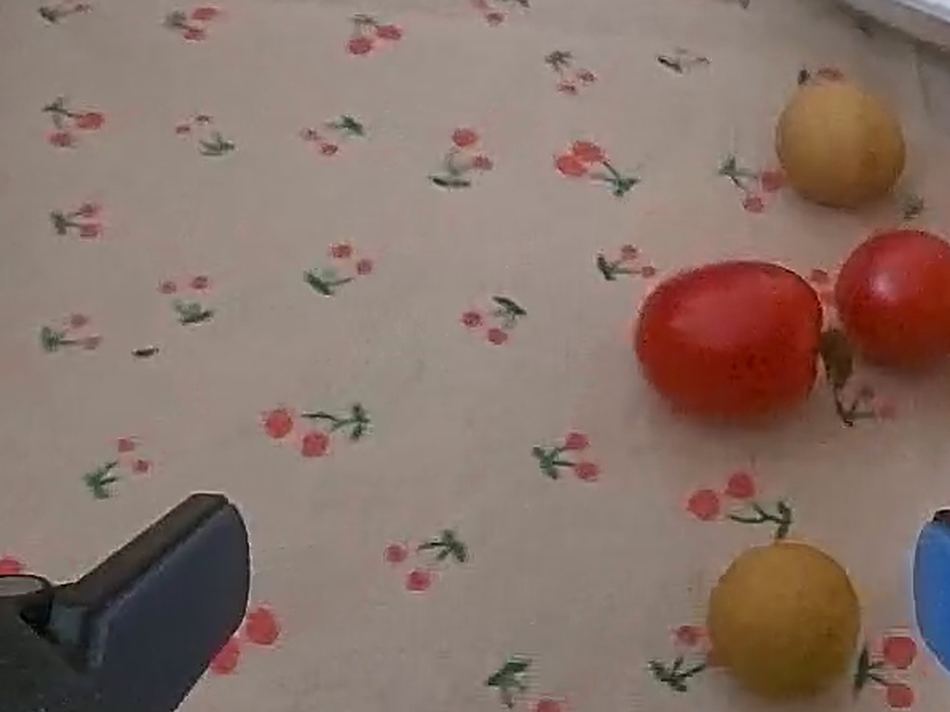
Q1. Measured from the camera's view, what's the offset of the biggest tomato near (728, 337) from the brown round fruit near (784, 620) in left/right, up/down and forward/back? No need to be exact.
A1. 1 cm to the left, 5 cm up and 3 cm forward

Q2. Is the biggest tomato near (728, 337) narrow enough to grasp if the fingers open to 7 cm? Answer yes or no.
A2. yes

